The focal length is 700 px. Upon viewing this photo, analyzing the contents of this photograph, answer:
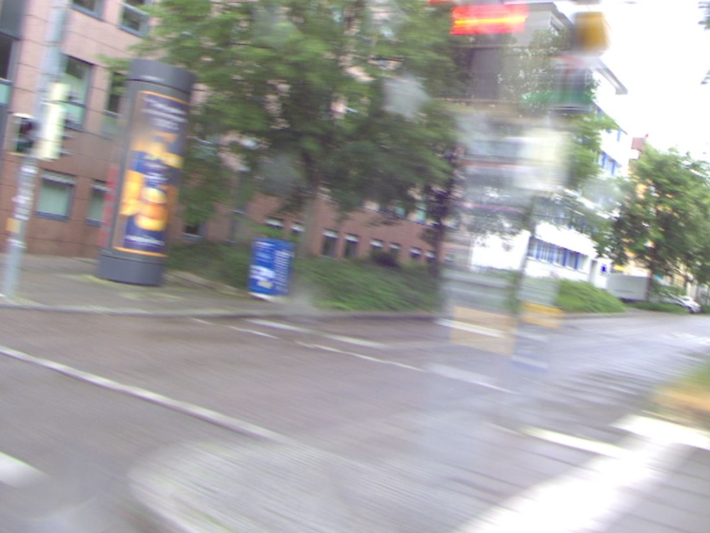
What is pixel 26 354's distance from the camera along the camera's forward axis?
7.89 metres

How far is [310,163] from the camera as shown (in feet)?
63.7

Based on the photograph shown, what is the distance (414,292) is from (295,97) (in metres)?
6.01

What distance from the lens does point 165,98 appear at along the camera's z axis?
16449 millimetres

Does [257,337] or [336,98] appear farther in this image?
[336,98]

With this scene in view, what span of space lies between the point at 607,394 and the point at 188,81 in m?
11.9

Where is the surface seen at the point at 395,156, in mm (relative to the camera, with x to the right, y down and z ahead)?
(1214, -3010, 20064)

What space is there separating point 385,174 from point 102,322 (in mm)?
13667

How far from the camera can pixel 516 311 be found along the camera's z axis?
80.8 feet

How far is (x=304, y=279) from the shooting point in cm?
1705

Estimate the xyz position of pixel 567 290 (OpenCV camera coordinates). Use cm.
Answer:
(989, 107, 3138)

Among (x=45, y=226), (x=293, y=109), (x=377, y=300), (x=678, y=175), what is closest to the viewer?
(x=377, y=300)

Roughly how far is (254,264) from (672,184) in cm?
3693

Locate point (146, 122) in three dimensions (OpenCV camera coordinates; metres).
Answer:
(-4.48, -3.04, 16.41)

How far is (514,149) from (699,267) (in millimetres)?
61460

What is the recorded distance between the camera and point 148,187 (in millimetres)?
16505

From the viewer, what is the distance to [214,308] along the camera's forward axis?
13.8 metres

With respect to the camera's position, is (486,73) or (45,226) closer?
(486,73)

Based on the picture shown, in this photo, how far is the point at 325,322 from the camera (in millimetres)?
15299

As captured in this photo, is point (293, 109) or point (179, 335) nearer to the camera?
point (179, 335)

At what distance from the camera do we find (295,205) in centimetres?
1983

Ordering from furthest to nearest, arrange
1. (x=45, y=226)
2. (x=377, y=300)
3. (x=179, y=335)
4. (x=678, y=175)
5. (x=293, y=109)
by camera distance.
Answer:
(x=678, y=175)
(x=45, y=226)
(x=293, y=109)
(x=377, y=300)
(x=179, y=335)

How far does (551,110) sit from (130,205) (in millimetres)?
14316
